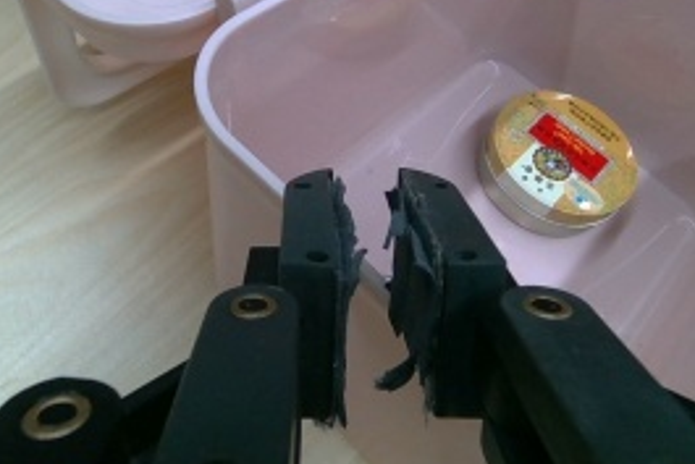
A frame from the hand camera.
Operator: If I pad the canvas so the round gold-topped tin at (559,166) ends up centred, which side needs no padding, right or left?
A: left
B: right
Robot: A: left
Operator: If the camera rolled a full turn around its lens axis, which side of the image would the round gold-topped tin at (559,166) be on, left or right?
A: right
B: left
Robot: A: right
